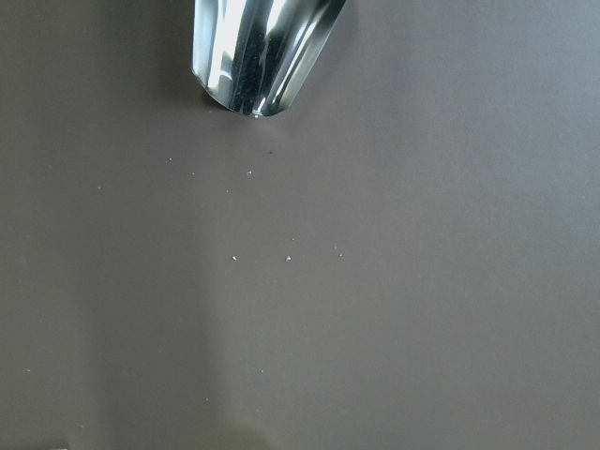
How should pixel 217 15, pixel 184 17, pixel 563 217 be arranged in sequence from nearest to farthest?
pixel 217 15
pixel 184 17
pixel 563 217

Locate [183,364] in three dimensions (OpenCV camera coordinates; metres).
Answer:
(-0.088, 0.105, 0.325)

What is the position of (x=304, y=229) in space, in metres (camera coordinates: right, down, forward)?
(0.002, 0.004, 0.319)

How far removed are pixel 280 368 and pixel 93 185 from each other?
7.57 inches

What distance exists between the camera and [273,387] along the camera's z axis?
33.0cm

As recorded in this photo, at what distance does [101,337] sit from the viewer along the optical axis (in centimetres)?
32.0

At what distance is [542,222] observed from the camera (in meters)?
0.33

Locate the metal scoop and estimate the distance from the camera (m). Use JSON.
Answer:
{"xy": [262, 57], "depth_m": 0.287}

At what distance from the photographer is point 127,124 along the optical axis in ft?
1.00

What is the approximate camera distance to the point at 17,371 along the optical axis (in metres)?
0.32

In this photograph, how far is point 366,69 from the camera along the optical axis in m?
0.31

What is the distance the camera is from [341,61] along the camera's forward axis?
1.009 ft

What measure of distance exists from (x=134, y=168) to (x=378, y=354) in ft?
0.74

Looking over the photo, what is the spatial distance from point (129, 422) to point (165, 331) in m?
0.08

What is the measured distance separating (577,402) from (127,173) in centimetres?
38.8

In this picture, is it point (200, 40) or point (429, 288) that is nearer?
point (200, 40)

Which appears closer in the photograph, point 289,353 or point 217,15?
point 217,15

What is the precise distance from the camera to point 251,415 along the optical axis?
1.088 ft
